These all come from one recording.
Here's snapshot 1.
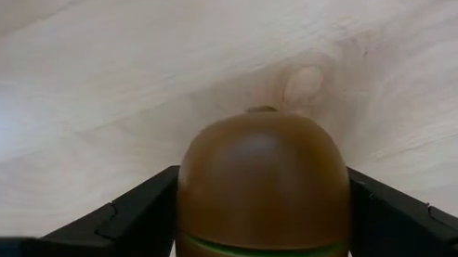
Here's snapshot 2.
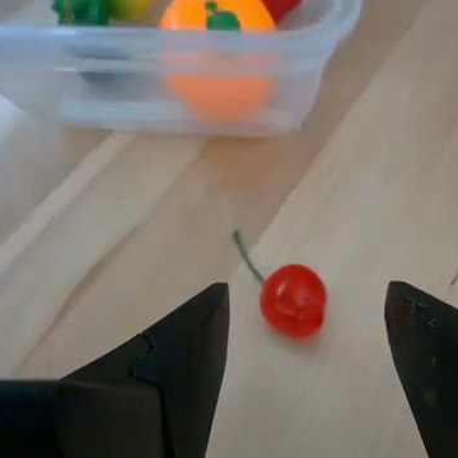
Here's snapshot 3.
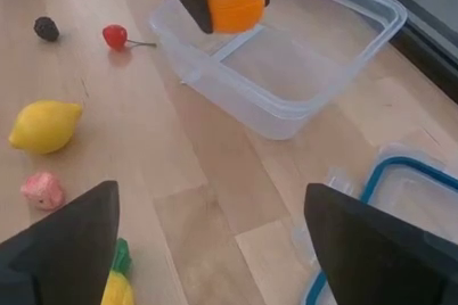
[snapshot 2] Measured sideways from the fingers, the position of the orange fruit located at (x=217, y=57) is 2.4 centimetres left.
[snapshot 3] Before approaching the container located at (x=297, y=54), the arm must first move 10.8 centimetres right and 0.6 centimetres up.
